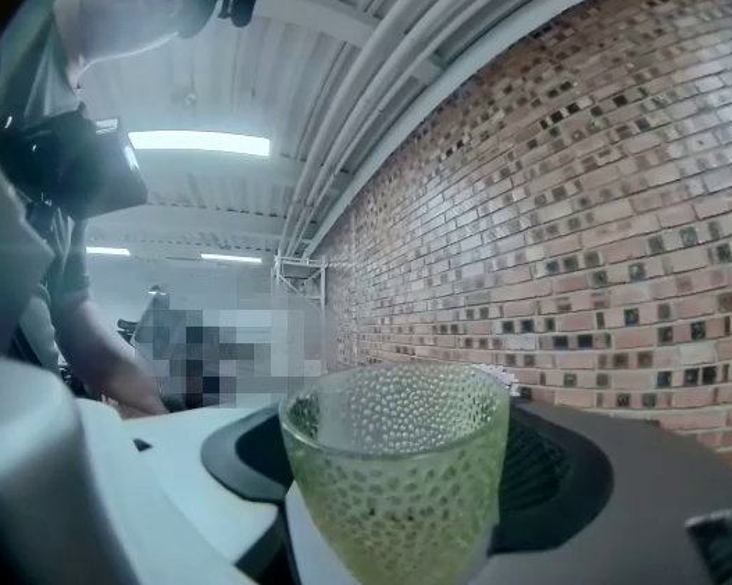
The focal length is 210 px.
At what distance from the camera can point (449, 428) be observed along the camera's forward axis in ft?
0.315

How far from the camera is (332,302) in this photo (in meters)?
2.461

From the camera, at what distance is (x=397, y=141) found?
1345mm

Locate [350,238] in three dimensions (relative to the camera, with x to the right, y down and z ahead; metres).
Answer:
(-0.157, -0.536, 2.044)

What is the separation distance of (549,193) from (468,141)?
51.7cm

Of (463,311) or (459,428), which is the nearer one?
(459,428)

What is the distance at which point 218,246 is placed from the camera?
13.929ft

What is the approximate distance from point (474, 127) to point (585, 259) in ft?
2.632

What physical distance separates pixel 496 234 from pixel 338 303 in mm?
1803

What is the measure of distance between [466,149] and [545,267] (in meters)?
0.689

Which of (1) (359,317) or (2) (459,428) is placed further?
(1) (359,317)

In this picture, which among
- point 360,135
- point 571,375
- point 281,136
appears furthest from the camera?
point 281,136

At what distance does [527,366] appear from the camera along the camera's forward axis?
1.866 feet

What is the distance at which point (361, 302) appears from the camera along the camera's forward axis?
1.757m

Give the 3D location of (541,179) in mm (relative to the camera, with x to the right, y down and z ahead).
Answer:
(596, -400, 523)

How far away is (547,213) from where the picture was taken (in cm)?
51.4

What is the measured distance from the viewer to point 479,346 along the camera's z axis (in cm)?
75.3
